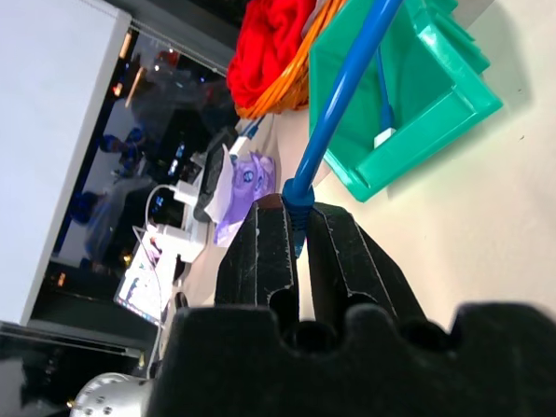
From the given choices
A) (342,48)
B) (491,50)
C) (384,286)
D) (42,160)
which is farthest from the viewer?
(42,160)

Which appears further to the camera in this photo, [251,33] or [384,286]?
[251,33]

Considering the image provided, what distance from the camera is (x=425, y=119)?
0.757 ft

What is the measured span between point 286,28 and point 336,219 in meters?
0.422

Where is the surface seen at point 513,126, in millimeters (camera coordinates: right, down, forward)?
(140, -49, 219)

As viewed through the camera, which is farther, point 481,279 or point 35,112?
point 35,112

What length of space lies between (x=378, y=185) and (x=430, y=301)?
88mm

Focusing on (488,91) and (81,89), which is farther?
(81,89)

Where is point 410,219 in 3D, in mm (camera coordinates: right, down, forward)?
(95, 8, 265)

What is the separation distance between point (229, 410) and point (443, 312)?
20.8 centimetres

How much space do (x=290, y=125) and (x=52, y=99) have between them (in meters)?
0.688

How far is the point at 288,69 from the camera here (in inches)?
15.08

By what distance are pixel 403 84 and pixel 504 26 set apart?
3.47 inches

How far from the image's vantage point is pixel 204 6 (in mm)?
984

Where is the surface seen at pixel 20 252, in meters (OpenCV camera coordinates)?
(-0.759, 0.129, 1.050)

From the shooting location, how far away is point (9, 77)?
835mm

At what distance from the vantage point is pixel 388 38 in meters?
0.348

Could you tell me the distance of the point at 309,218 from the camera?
10.1cm

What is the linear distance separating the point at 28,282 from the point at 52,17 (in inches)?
30.43

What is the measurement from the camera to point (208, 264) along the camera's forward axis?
627 millimetres

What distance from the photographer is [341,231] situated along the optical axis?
0.082 meters

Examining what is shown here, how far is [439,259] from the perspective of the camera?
235 mm

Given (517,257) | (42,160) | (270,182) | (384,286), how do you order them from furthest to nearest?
1. (42,160)
2. (270,182)
3. (517,257)
4. (384,286)
